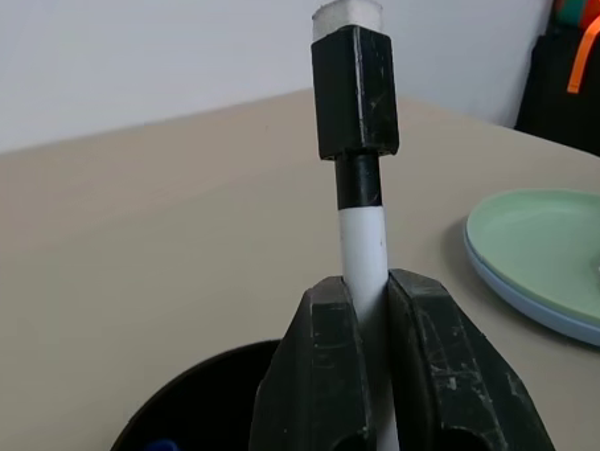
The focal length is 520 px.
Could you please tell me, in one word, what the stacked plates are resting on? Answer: Table
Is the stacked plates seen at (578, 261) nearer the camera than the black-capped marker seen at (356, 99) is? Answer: No.
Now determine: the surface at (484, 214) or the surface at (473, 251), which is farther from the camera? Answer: Ranking the surface at (484, 214) and the surface at (473, 251) by depth, the farther comes out as the surface at (484, 214).
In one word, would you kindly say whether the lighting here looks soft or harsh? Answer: Soft
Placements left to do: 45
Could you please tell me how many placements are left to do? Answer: 45 placements
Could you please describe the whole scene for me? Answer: A dark gripper holds a white marker-like object upright, with a black upper part and a pale tip, above a round black container with something blue inside. To the right, a light green plate sits on a blue one on a beige table. Behind the table are a pale wall and, at the upper right, a black item with an orange strip.
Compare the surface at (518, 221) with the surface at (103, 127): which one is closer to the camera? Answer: In the depth comparison of the surface at (518, 221) and the surface at (103, 127), the closer one is the surface at (518, 221).
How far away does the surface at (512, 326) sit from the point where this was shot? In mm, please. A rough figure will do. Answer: As far as I can tell, the surface at (512, 326) is 331 millimetres from the camera.
